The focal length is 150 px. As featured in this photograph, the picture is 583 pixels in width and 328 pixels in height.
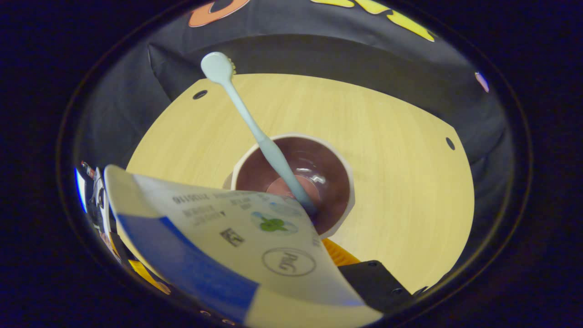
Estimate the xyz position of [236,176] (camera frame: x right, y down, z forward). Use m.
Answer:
(-0.040, 0.006, 0.098)

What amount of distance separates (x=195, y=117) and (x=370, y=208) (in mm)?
437

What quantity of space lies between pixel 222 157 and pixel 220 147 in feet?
0.081

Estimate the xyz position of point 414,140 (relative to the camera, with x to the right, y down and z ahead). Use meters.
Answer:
(0.299, -0.078, 0.259)

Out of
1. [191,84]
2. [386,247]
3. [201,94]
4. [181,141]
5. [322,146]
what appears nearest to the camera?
[322,146]

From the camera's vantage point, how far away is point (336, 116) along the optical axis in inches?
11.00

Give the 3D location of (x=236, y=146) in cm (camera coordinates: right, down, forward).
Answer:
(-10.1, -4.5, 24.6)

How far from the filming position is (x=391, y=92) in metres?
0.317

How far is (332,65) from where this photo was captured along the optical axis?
304 millimetres

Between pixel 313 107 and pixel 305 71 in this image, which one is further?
pixel 305 71

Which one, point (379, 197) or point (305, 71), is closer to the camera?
point (379, 197)

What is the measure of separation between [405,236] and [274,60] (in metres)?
0.582

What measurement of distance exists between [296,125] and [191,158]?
0.719 feet

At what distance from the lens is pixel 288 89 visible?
32.2 centimetres

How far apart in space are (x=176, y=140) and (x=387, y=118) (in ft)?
1.695

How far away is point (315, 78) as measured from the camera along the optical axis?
0.357 meters

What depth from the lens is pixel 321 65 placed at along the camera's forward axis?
0.315 m

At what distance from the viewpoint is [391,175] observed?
0.222 m

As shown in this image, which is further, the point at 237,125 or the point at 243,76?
the point at 243,76

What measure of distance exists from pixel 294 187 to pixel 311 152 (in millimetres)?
37

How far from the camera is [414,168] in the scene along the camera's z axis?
8.91 inches

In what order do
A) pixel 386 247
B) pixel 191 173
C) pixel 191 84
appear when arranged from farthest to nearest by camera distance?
pixel 191 84 → pixel 191 173 → pixel 386 247

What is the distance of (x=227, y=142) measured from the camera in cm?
25.0
